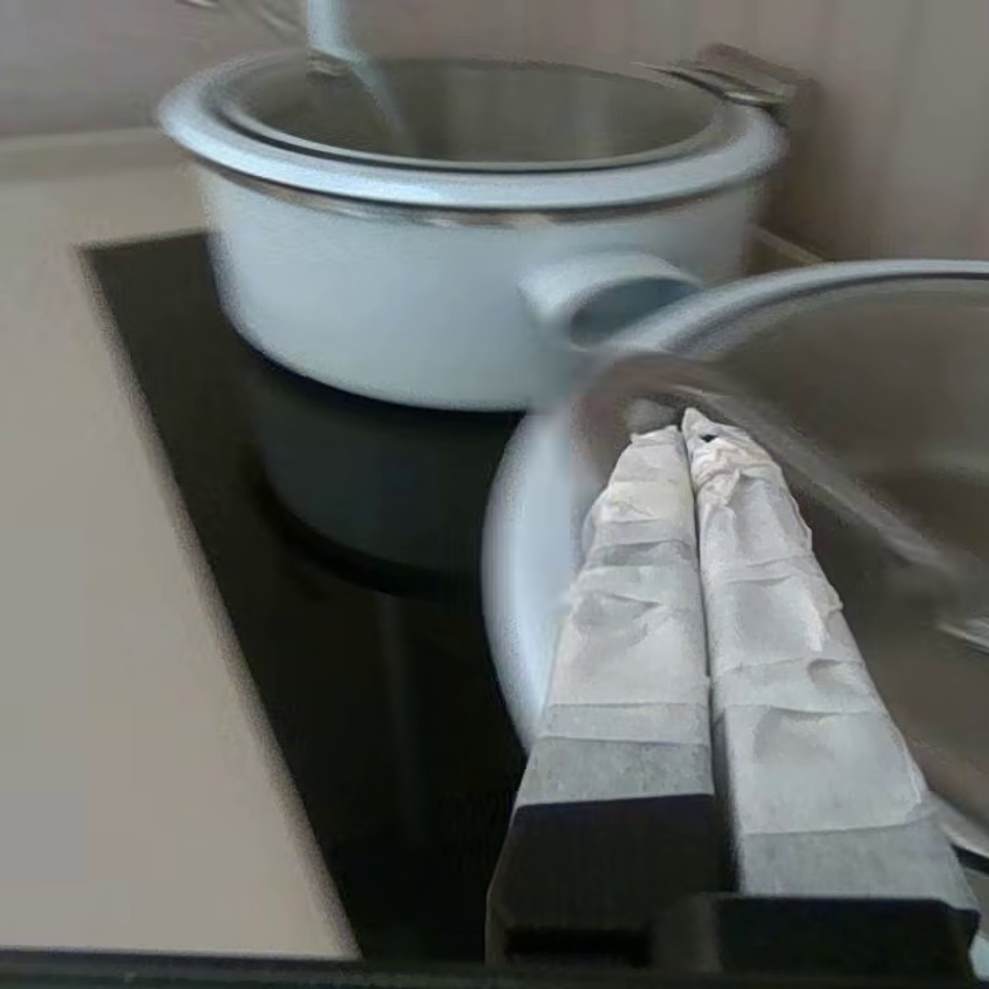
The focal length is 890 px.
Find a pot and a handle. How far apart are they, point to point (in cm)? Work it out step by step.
Pot: pixel (477, 214), depth ≈ 38.9 cm
Handle: pixel (592, 293), depth ≈ 39.4 cm
Difference in the image plane ≈ 6.1 cm
Depth difference = 39.4 - 38.9 = 0.5 cm
Straight-line distance = √(difference in the image plane² + depth difference²) = √(6.1² + 0.5²) = 6.1 cm
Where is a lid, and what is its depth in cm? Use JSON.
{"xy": [507, 135], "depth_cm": 63.5}
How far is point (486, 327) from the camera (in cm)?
42.9
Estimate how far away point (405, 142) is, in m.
0.62
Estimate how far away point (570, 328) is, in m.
0.40
